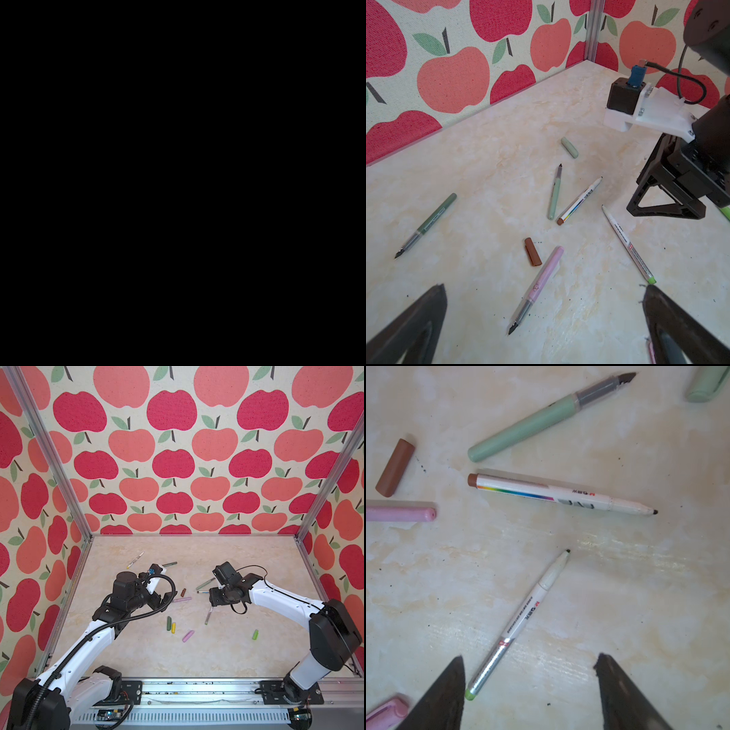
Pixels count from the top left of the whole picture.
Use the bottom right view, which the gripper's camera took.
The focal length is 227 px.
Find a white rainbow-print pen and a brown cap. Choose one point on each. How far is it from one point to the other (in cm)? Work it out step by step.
White rainbow-print pen: pixel (554, 494), depth: about 15.5 cm
Brown cap: pixel (395, 467), depth: about 17.1 cm
Difference in the image plane: about 12.1 cm
Depth difference = 17.1 - 15.5 = 1.6 cm
Distance = sqrt(difference in the image plane^2 + depth difference^2) = sqrt(12.1^2 + 1.6^2) = 12.2 cm
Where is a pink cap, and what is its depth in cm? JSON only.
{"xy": [377, 722], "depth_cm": 18.3}
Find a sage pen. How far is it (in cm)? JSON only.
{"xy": [526, 429], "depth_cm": 15.7}
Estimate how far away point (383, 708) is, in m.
0.188
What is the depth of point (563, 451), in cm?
16.2
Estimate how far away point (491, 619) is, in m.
0.176
